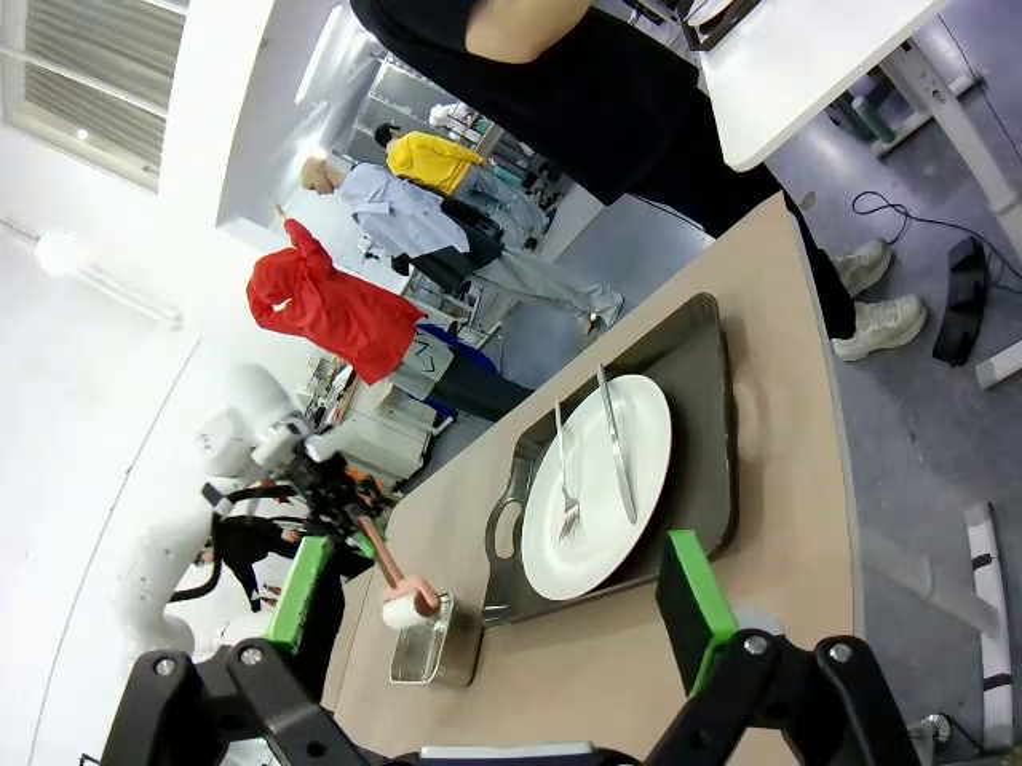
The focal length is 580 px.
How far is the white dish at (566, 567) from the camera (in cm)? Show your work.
Physical span: about 25.3 cm
Edges: (543, 596), (650, 380)
Span in pixels = sqrt((650 - 543)^2 + (596 - 380)^2) = 241 px
Depth = focal length * physical span / span in pixels = 580 * 25.3 / 241 = 60.9 cm
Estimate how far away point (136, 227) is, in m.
4.12
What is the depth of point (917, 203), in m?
1.34
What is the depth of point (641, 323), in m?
0.72
